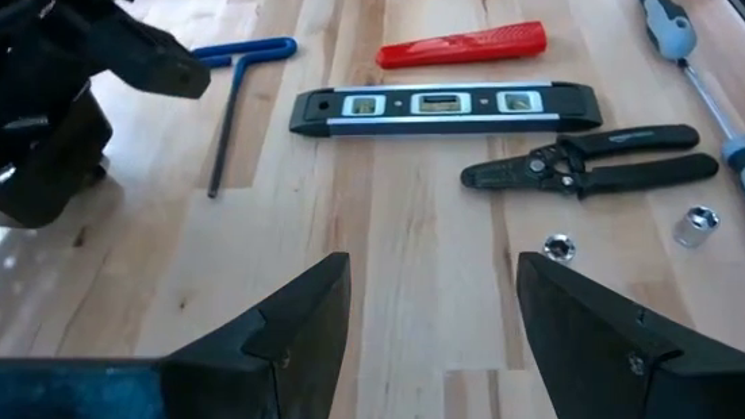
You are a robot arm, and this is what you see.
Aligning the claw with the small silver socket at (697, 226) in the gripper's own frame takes 158mm right and 44mm down.
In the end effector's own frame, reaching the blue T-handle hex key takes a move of 126mm left, 46mm up and 331mm forward.
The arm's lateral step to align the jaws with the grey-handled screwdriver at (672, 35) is 200mm right.
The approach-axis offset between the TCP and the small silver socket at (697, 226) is 130mm.
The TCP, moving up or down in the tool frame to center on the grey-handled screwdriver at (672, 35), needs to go 58mm up.
